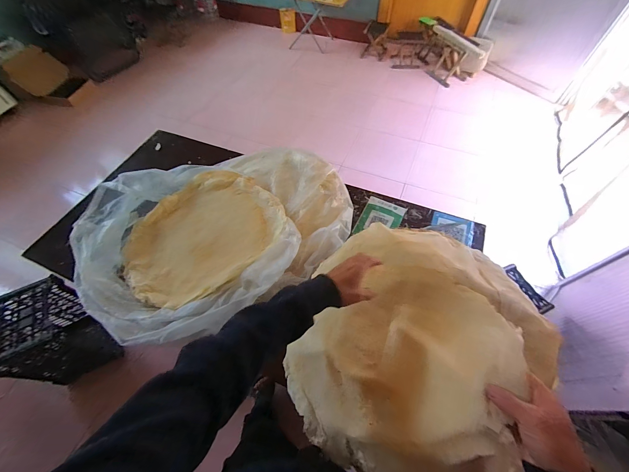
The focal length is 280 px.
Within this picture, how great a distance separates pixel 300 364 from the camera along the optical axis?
56.8cm

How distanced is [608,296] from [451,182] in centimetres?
124.2

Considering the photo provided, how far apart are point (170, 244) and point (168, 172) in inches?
10.38

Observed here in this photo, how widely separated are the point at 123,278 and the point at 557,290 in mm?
1984

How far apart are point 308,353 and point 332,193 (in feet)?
1.752

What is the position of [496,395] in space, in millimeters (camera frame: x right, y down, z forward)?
(233, 204, 358)

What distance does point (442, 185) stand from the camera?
212.3 centimetres

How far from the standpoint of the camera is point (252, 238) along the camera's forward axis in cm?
83.2

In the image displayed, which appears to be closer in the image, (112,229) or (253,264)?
(253,264)

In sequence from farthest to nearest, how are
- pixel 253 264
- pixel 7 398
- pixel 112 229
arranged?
pixel 7 398 > pixel 112 229 > pixel 253 264

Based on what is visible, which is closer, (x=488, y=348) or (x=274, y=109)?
(x=488, y=348)

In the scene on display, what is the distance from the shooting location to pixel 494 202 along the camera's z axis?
198.5cm

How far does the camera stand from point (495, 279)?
2.076ft

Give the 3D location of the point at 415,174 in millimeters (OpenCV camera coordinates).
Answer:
(784, -481, 2167)

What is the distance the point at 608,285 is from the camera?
1109mm

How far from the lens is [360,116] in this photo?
233.2 centimetres

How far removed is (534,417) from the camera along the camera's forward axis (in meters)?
0.327

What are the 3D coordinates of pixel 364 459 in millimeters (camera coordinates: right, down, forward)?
(87, 389, 487)

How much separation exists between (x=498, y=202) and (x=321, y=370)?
1989mm

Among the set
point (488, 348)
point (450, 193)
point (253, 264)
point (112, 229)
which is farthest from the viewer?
point (450, 193)

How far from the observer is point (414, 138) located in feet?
7.401

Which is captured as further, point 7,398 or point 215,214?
point 7,398

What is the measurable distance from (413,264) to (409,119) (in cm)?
216.7
